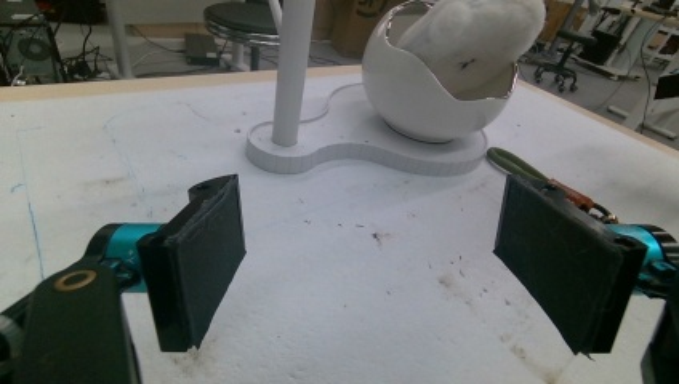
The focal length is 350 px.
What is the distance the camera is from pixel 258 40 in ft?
3.289

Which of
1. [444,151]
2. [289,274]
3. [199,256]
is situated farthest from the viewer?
[444,151]

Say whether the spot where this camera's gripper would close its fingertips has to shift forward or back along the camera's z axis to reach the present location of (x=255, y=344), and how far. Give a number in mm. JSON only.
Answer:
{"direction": "forward", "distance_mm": 47}

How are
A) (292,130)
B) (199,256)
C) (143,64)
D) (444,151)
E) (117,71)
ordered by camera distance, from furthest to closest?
(143,64) → (117,71) → (444,151) → (292,130) → (199,256)

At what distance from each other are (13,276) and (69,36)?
227.7cm

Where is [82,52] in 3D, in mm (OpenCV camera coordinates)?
(-1264, -689, 1692)

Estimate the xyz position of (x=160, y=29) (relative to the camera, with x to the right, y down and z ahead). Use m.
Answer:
(-1.063, -0.968, 2.050)

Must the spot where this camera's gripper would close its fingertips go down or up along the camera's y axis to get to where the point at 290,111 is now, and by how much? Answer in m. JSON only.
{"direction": "up", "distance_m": 0.068}

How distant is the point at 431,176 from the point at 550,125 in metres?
0.284

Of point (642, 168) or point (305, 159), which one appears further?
point (642, 168)

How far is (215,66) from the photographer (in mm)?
1979

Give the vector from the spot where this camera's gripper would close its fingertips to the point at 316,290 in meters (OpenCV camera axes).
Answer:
(-0.022, 0.046, 0.077)

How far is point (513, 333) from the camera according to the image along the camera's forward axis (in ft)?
0.633

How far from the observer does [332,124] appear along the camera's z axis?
0.319 metres

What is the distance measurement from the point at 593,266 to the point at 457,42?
0.736 ft

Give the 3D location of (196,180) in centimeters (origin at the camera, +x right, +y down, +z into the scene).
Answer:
(-10.1, -0.9, 24.3)

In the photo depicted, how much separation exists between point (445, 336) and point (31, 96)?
0.362 m

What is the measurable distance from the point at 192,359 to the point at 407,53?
0.241 meters

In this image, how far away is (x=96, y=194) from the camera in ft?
0.702

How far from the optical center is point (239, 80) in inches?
15.34

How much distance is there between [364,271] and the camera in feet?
0.683

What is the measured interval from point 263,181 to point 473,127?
0.182m

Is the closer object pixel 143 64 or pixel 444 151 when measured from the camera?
pixel 444 151

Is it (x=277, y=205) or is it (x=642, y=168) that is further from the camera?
(x=642, y=168)

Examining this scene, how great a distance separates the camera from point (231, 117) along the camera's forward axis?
0.321m

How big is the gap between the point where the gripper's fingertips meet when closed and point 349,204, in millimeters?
142

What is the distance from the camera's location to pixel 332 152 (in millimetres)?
292
